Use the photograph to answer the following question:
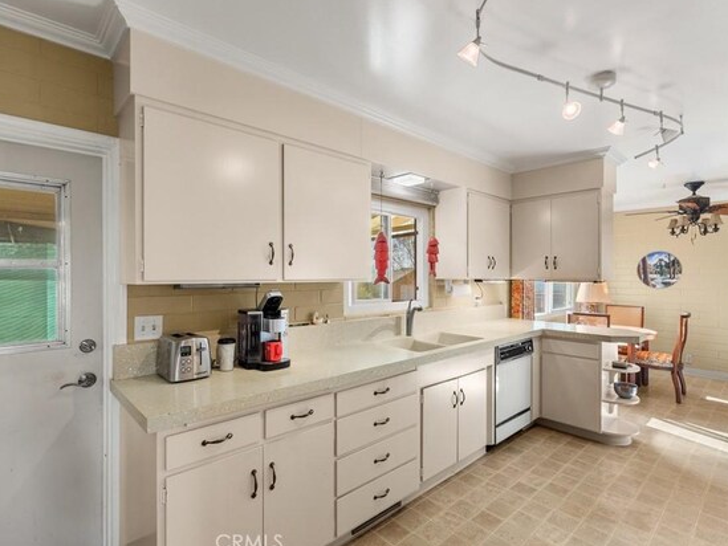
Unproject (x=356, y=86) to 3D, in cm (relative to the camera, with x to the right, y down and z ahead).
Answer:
(-4, -108, 223)

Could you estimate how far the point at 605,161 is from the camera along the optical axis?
10.8ft

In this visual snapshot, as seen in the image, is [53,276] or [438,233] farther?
[438,233]

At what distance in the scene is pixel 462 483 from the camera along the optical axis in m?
2.61

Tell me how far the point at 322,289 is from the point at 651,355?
4.28 metres

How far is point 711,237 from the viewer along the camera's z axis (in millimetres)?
5028

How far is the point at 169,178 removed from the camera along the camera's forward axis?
5.74 feet

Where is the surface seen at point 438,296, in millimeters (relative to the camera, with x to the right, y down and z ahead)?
(698, 215, 3540)

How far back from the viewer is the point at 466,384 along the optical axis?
8.93ft

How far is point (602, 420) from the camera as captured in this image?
325 cm

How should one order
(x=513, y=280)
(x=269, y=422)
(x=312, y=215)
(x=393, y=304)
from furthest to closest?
1. (x=513, y=280)
2. (x=393, y=304)
3. (x=312, y=215)
4. (x=269, y=422)

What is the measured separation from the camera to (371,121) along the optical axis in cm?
255

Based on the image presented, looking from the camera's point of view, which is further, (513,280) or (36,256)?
(513,280)

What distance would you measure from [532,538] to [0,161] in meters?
3.14

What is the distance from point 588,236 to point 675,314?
3.38m

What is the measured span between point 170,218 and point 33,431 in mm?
1117

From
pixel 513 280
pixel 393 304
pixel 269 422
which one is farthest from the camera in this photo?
pixel 513 280

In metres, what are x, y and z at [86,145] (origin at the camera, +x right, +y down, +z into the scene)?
(-1.29, -0.60, 1.85)

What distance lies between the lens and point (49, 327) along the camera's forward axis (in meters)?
1.82

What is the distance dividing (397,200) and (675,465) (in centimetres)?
296

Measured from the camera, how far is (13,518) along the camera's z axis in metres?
1.73

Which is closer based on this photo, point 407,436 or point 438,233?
point 407,436

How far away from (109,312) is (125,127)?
867 mm
